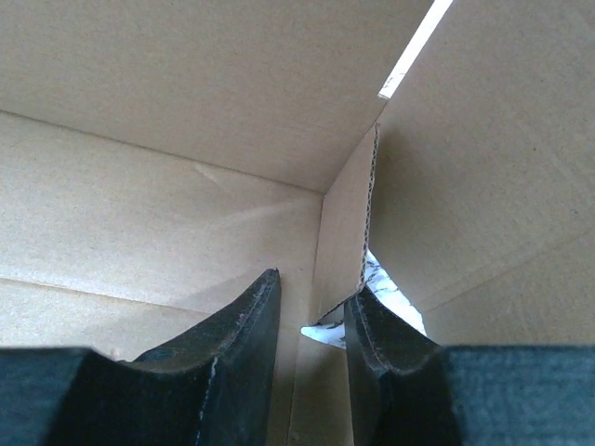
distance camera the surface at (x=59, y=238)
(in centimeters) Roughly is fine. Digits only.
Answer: 14
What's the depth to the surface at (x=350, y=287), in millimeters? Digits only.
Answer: 118
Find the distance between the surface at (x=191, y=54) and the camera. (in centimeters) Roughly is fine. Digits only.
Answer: 12
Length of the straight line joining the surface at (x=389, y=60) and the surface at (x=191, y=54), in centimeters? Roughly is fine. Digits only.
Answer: 6
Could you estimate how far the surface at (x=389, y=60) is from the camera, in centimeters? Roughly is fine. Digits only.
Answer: 11
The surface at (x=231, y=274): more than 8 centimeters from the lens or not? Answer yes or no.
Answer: yes
